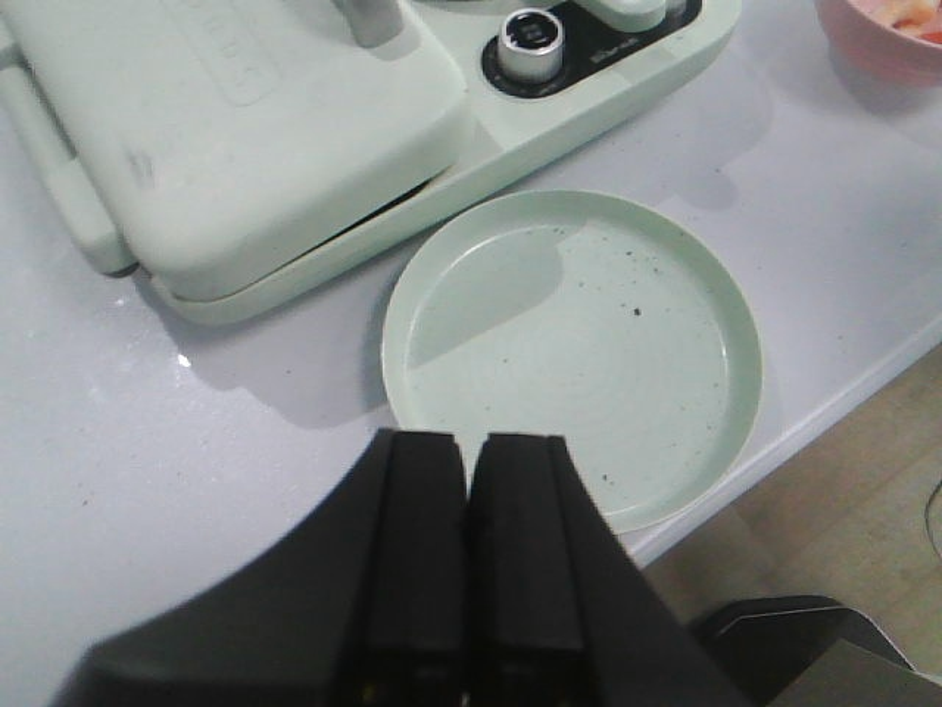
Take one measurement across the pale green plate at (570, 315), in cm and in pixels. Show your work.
Actual span ≈ 18.5 cm
Opposite edges: (405, 272), (752, 422)
Span in pixels = √((752 - 405)² + (422 - 272)²) = 378 px
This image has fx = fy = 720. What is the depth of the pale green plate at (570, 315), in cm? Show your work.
Depth = focal length × actual span / span in pixels = 720 × 18.5 / 378 = 35.2 cm
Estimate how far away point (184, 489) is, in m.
0.347
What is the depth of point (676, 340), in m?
0.378
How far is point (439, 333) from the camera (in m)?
0.378
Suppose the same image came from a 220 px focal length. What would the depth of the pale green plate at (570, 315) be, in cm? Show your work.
Depth = focal length × actual span / span in pixels = 220 × 18.5 / 378 = 10.8 cm
